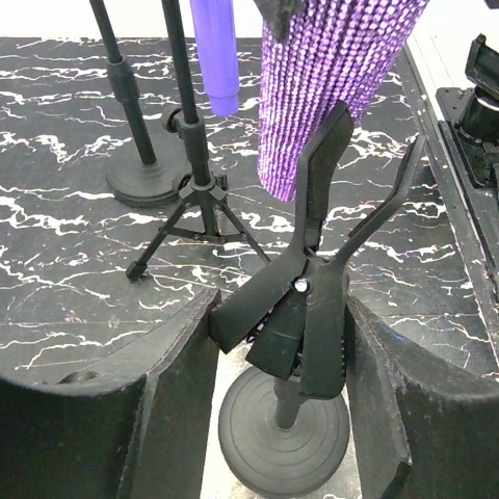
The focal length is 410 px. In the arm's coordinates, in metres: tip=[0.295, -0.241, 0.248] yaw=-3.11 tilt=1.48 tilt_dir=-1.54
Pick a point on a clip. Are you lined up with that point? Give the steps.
Clip: at (310, 239)
Where the gripper would land, going straight down: (281, 302)
Offset right in the image ≈ 0.008 m
Offset up in the image ≈ 0.003 m
Image right, in the arm's axes = (cos(yaw), sin(yaw)) = (cos(-3.11), sin(-3.11)) = (-1.000, -0.032)
Image up, in the arm's axes = (-sin(yaw), cos(yaw)) = (0.032, -1.000)
Move = offset right × image right + offset up × image up = 0.008 × (-1.000, -0.032) + 0.003 × (0.032, -1.000) = (-0.008, -0.003) m
Goal = tip + move = (0.295, -0.241) + (-0.008, -0.003) = (0.287, -0.244) m
Length of the move = √((-0.008)² + (-0.003)²) = 0.009 m
Lined up (within 0.02 m)? 0.009 < 0.02, so yes
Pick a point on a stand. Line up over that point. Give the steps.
Stand: at (285, 438)
Where the gripper would land, going straight down: (281, 302)
Offset right in the image ≈ 0.008 m
Offset up in the image ≈ -0.004 m
Image right, in the arm's axes = (cos(yaw), sin(yaw)) = (cos(-3.11), sin(-3.11)) = (-1.000, -0.032)
Image up, in the arm's axes = (-sin(yaw), cos(yaw)) = (0.032, -1.000)
Move = offset right × image right + offset up × image up = 0.008 × (-1.000, -0.032) + (-0.004) × (0.032, -1.000) = (-0.008, 0.004) m
Goal = tip + move = (0.295, -0.241) + (-0.008, 0.004) = (0.287, -0.237) m
Length of the move = √((-0.008)² + 0.004²) = 0.009 m
Lined up already (within 0.02 m)? 0.009 < 0.02, so yes
